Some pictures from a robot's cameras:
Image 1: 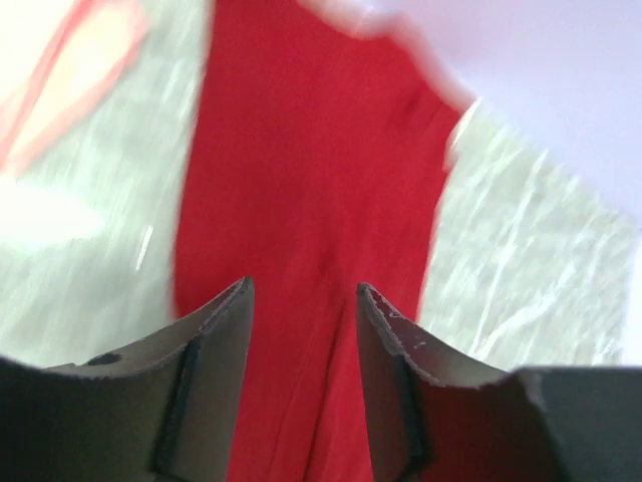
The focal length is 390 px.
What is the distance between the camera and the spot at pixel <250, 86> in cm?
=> 31.3
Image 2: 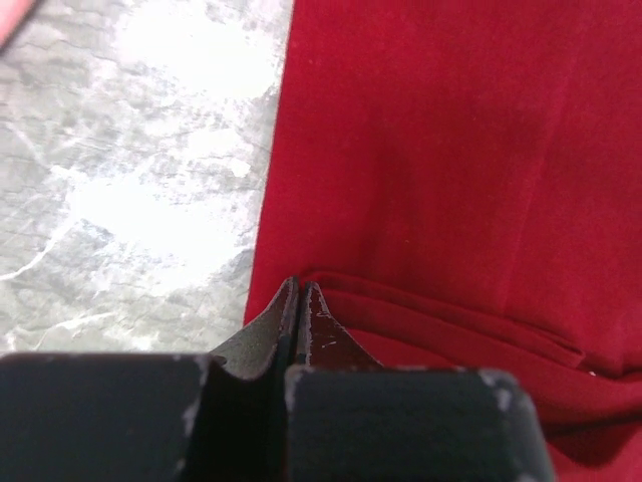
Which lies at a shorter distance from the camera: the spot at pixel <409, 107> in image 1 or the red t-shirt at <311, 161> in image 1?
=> red t-shirt at <311, 161> in image 1
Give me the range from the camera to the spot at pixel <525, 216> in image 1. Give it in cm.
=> 52.0
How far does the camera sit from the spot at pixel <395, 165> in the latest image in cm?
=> 15.4
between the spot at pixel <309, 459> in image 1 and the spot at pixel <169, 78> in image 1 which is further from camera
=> spot at pixel <309, 459> in image 1
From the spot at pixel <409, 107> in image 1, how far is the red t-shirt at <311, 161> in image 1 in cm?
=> 13.5
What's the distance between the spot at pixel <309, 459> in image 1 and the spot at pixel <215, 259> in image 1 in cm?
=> 19.2
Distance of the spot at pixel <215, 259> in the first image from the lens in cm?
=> 29.4
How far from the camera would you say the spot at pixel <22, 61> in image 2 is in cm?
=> 14.0
